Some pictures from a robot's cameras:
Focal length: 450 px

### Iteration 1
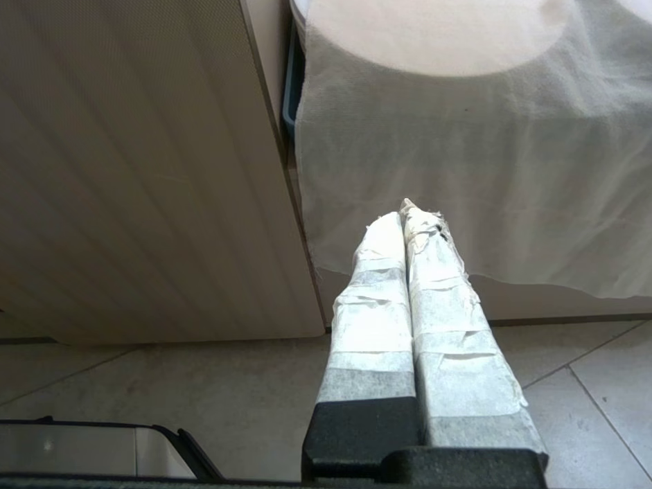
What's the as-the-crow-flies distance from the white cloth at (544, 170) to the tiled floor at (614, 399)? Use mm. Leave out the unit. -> 472
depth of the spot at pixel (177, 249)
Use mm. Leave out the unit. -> 484
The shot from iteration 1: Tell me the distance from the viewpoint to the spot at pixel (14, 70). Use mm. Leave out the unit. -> 299

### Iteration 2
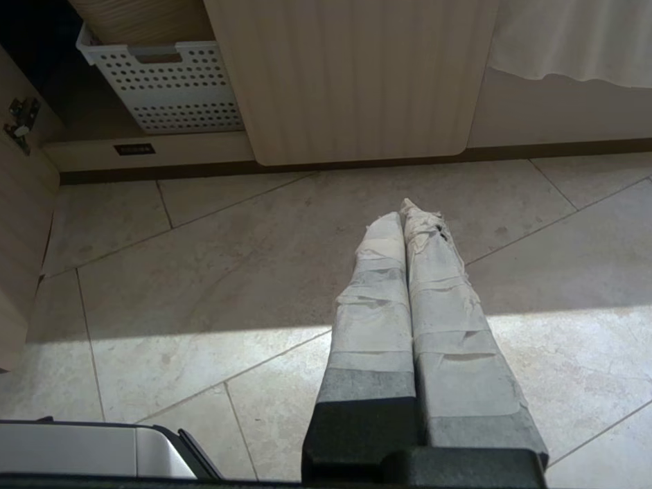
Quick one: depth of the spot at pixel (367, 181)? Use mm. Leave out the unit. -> 926
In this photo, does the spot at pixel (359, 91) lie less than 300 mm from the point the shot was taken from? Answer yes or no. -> no
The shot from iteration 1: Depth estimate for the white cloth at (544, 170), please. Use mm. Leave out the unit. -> 380
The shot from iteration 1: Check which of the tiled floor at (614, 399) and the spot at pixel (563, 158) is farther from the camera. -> tiled floor at (614, 399)
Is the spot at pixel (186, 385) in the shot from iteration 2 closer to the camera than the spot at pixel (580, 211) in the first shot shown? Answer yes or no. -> no
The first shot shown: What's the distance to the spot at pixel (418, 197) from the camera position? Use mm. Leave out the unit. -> 415
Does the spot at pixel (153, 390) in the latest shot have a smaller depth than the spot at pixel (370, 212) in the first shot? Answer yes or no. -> no
